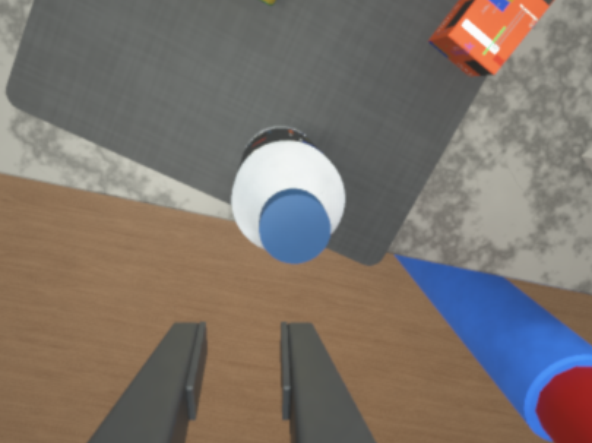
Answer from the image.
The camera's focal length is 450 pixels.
**Question:** Camera-to-bottle at (288, 211) range? [metres] Roughly is fine.
**Answer:** 0.18 m

**Question:** Camera-to-point at (360, 274) range? [metres] Roughly is fine.
**Answer:** 1.08 m

**Question:** Camera-to-box at (496, 12) range? [metres] Roughly is fine.
**Answer:** 0.29 m

**Question:** Camera-to-point at (313, 10) range? [metres] Roughly is fine.
**Answer:** 0.31 m

**Question:** Camera-to-point at (329, 85) range? [metres] Roughly is fine.
**Answer:** 0.33 m

